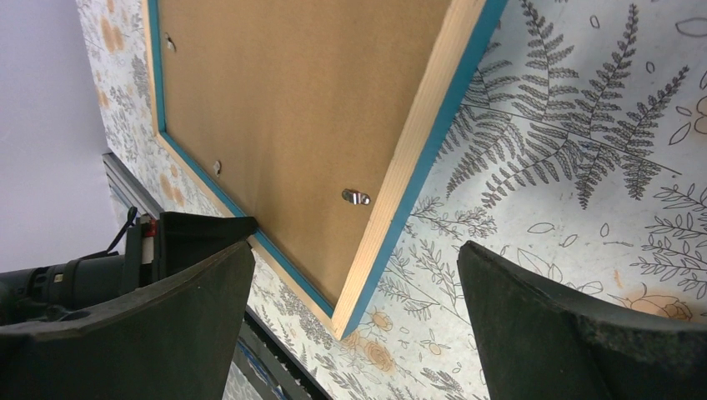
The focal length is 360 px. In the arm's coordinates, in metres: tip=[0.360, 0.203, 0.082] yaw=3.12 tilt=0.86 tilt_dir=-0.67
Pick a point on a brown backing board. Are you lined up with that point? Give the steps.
Brown backing board: at (293, 75)
Going straight down, the gripper lands at: (450, 196)
Gap right in the image ≈ -0.118 m
Gap up in the image ≈ 0.061 m
Image right, in the arm's axes = (cos(yaw), sin(yaw)) = (cos(3.12), sin(3.12)) = (-1.000, 0.022)
Image up, in the arm's axes = (-sin(yaw), cos(yaw)) = (-0.022, -1.000)
Move = gap right × image right + gap up × image up = -0.118 × (-1.000, 0.022) + 0.061 × (-0.022, -1.000) = (0.117, -0.064) m
Target = tip + move = (0.360, 0.203) + (0.117, -0.064) = (0.477, 0.139) m
Length of the move = √(0.117² + (-0.064)²) = 0.133 m
Lined up (within 0.02 m)? 0.133 ≥ 0.02, so no
